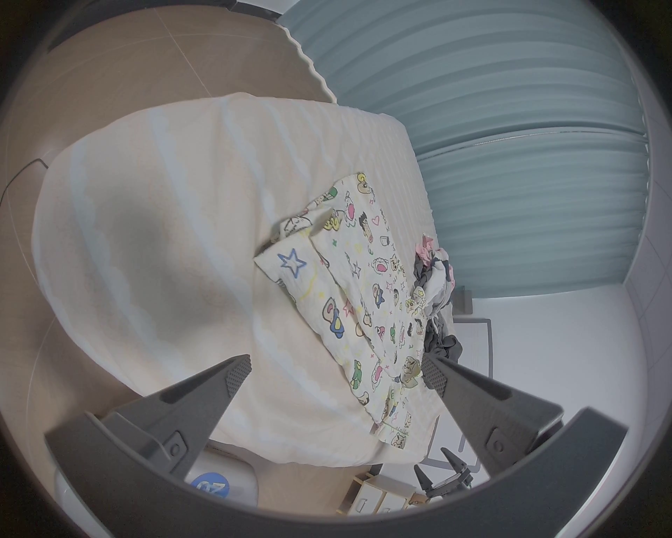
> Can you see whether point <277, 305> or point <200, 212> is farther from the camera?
Point <277, 305>.
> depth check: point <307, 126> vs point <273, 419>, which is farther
Point <307, 126> is the farther one.
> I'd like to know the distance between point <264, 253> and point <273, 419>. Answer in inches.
Around 6.6 inches.
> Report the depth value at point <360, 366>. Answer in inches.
Roughly 10.8 inches from the viewpoint.
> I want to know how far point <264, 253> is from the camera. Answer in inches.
The camera is 6.2 inches from point <264, 253>.
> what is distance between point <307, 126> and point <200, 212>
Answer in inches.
Straight line: 8.9 inches.
